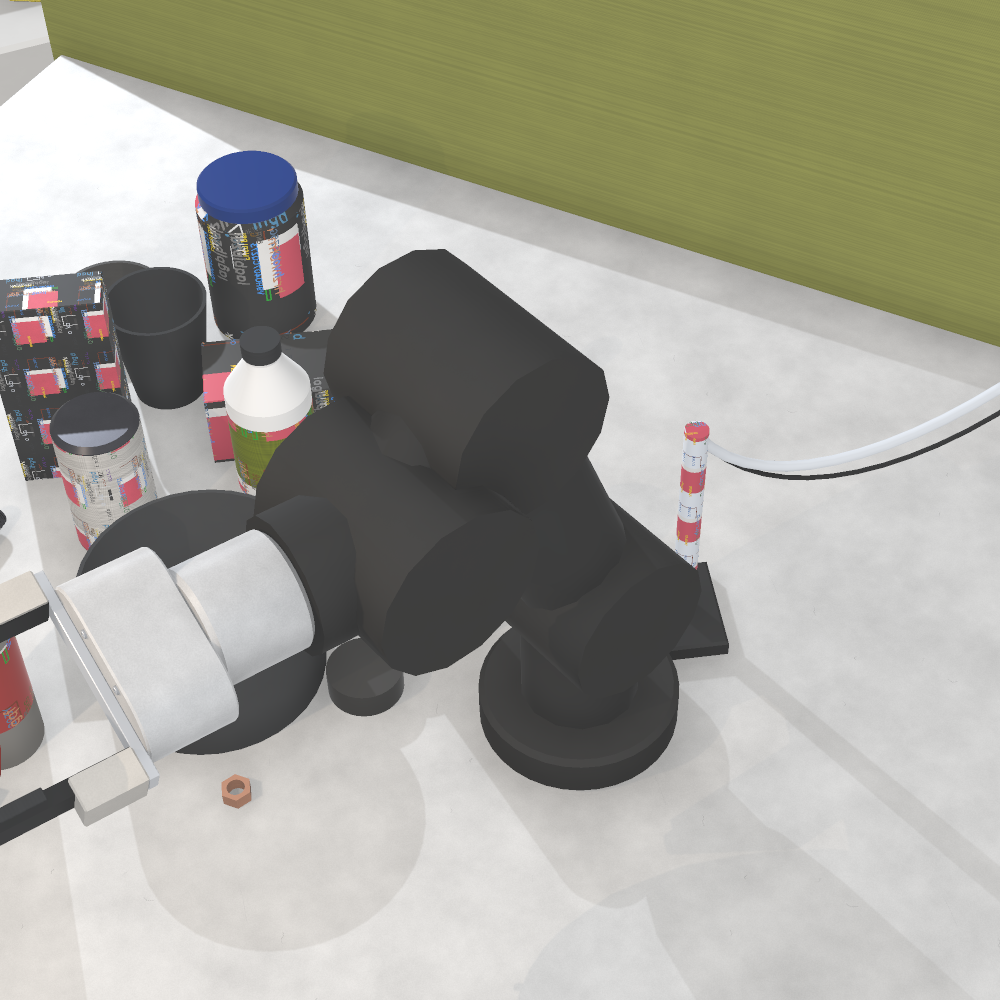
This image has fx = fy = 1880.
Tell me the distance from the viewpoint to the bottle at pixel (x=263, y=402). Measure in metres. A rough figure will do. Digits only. 1.4
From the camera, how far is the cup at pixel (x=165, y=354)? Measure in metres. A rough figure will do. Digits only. 1.5
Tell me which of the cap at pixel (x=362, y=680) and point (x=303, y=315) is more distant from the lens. point (x=303, y=315)
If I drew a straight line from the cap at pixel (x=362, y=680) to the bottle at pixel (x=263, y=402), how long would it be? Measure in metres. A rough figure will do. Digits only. 0.2
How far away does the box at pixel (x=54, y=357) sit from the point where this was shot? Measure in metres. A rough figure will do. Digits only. 1.4
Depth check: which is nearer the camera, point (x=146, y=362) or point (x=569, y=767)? point (x=569, y=767)
